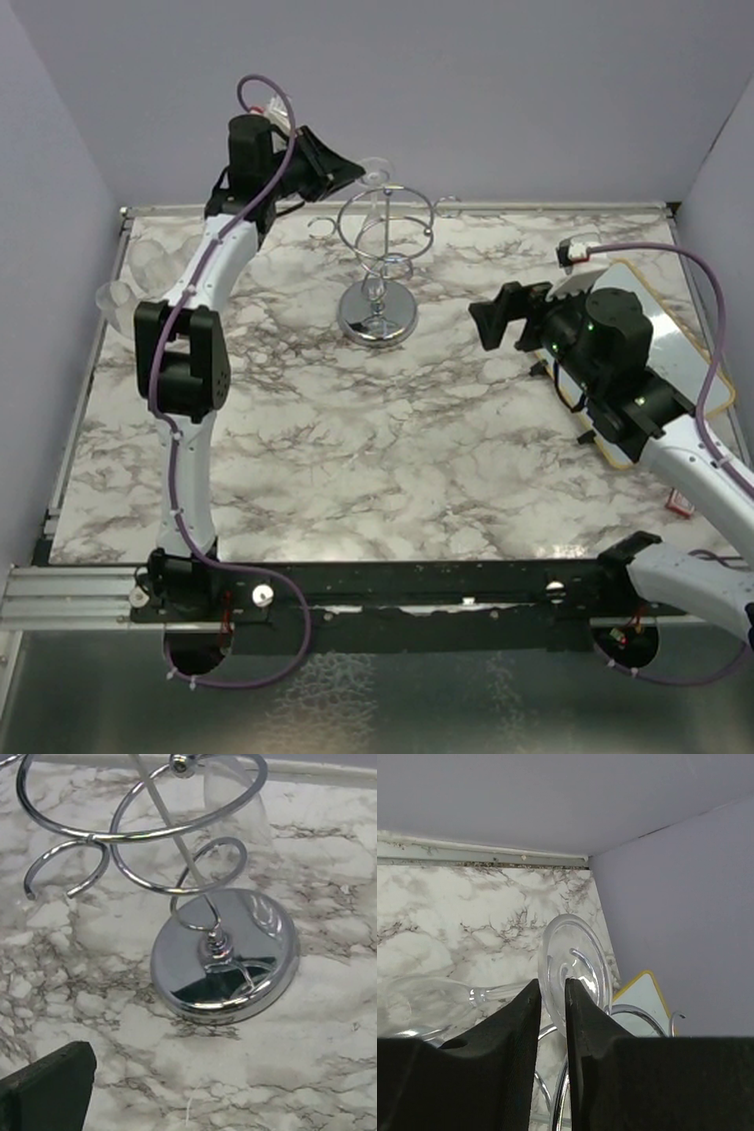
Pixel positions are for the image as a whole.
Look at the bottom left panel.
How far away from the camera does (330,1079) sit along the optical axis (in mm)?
391

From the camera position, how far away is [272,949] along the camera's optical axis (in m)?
0.458

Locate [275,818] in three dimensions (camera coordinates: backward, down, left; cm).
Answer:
(-58.3, -14.2, -10.1)

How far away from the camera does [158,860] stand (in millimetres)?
608

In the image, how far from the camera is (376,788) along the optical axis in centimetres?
55.7

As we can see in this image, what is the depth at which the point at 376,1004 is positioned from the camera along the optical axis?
1.355 ft

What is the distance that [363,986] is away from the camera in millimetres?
427

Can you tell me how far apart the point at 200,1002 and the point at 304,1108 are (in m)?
0.133

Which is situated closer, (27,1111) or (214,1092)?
(27,1111)

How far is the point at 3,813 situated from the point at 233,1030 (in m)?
0.513

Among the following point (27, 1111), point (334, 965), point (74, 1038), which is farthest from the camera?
point (74, 1038)

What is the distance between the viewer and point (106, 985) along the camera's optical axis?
0.529 metres

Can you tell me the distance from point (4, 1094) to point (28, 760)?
0.281 m

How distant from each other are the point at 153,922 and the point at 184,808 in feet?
0.572

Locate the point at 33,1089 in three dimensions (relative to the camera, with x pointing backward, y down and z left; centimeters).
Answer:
(-11.2, 3.2, 3.3)

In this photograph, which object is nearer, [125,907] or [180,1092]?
[180,1092]

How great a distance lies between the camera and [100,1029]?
49.9 centimetres
